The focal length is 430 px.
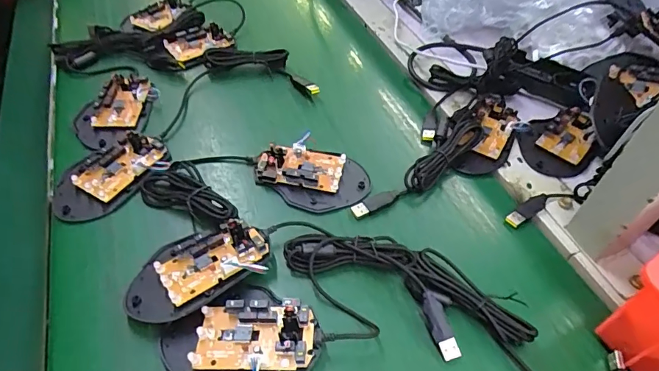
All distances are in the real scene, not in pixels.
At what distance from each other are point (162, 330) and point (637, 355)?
0.325m

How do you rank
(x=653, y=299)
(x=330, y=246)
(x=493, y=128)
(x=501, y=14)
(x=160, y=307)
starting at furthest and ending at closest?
1. (x=501, y=14)
2. (x=493, y=128)
3. (x=330, y=246)
4. (x=160, y=307)
5. (x=653, y=299)

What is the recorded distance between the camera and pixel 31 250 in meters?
0.387

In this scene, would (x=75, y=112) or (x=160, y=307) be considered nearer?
(x=160, y=307)

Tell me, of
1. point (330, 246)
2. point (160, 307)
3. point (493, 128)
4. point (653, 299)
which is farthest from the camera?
point (493, 128)

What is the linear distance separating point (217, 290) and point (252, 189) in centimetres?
12.2

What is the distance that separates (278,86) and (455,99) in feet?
0.685

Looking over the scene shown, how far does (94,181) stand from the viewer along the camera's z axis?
388mm

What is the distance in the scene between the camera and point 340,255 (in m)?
0.341

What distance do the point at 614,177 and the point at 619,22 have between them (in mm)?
263

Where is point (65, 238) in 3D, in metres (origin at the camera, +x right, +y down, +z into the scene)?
(-0.226, 0.046, 0.365)

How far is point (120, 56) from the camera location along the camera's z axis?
0.549m

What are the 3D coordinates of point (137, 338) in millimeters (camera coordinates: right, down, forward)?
(-137, 110, 306)

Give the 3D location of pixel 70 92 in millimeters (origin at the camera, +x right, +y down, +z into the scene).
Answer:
(-298, -107, 491)

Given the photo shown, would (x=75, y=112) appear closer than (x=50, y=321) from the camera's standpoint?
No

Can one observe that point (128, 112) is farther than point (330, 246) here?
Yes

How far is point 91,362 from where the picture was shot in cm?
29.8

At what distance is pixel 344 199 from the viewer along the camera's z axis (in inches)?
15.47

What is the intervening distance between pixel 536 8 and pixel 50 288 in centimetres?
56.4

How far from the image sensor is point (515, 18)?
0.511 meters

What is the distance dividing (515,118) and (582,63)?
0.445 ft

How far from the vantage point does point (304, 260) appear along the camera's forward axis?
1.115 feet

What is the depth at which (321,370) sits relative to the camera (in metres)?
0.295
